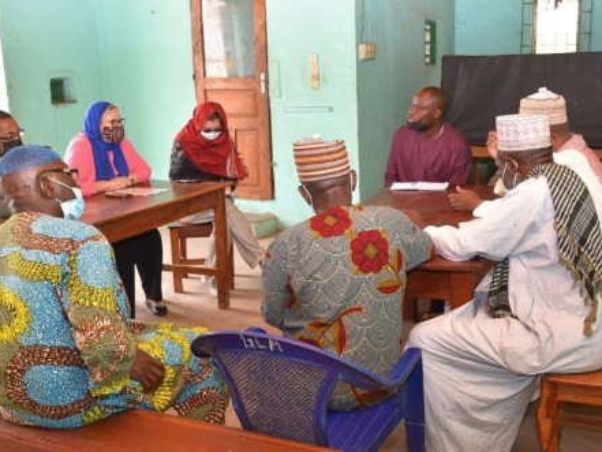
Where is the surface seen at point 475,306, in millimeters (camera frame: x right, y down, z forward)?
(669, 308, 2753)

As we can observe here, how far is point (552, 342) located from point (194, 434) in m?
1.20

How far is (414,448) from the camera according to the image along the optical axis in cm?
265

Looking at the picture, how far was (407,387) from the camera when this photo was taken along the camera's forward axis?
250cm

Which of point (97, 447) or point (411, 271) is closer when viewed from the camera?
point (97, 447)

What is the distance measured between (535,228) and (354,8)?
14.0ft

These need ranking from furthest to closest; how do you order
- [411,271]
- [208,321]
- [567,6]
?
[567,6]
[208,321]
[411,271]

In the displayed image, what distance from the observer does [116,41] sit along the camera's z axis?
769cm

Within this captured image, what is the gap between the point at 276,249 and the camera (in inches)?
90.6

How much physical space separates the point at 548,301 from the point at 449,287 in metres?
0.47

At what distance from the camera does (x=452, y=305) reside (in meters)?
2.88

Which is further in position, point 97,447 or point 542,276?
point 542,276

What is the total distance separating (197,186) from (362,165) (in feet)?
7.51

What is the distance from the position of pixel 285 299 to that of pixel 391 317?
0.35 m

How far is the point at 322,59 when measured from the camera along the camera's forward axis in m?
6.47

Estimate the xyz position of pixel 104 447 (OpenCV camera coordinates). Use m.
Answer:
(-0.54, 0.60, 2.01)

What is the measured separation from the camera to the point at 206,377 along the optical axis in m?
2.41

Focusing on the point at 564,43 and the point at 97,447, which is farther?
the point at 564,43

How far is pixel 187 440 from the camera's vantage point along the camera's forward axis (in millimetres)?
2021

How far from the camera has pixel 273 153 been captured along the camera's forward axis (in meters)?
6.93

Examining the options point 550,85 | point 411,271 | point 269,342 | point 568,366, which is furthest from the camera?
point 550,85

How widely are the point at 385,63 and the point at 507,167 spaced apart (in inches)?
175

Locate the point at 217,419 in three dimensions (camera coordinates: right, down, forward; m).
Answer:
(-0.28, 0.65, 2.46)
